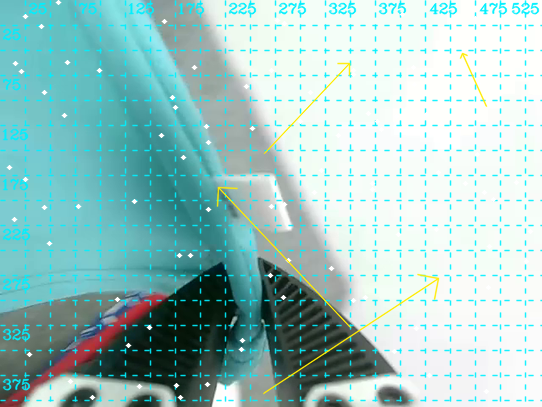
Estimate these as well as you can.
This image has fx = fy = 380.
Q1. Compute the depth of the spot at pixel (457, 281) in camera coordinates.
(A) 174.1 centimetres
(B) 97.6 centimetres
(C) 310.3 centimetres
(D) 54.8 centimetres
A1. D

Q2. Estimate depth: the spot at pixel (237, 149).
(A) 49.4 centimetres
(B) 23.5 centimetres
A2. A

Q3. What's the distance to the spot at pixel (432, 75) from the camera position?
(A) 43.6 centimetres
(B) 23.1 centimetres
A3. A

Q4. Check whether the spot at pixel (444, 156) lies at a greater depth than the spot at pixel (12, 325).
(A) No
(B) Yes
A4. B

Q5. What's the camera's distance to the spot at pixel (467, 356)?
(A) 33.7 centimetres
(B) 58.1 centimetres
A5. B

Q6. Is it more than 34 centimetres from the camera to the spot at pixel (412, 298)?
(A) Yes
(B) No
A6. A

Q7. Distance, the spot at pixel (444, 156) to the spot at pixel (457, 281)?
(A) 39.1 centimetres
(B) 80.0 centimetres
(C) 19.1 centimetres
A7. C

